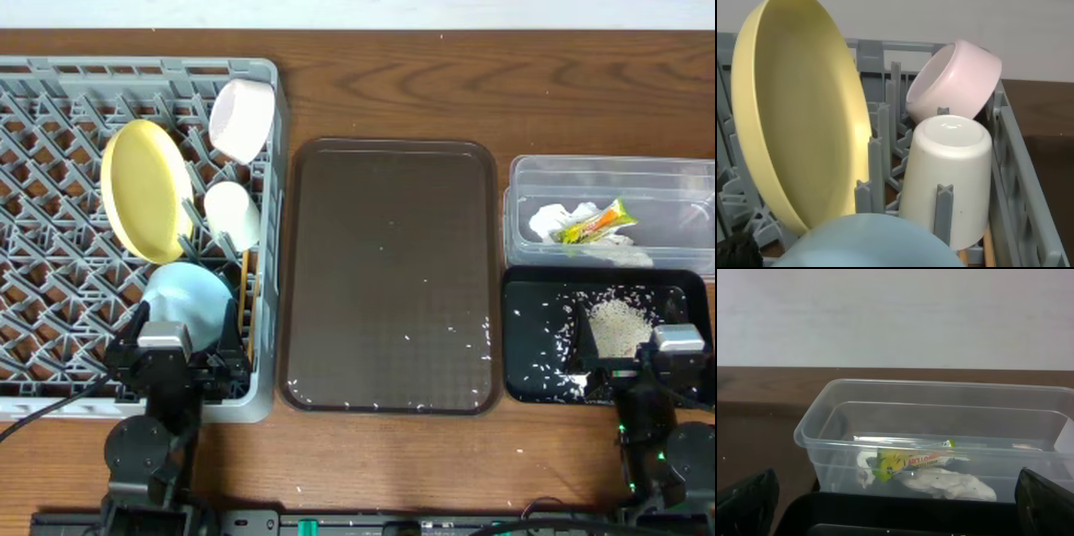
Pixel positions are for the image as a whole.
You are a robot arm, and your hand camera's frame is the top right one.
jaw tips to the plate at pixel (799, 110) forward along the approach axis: 187 millimeters
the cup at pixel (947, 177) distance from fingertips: 156 millimeters
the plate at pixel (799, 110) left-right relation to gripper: left
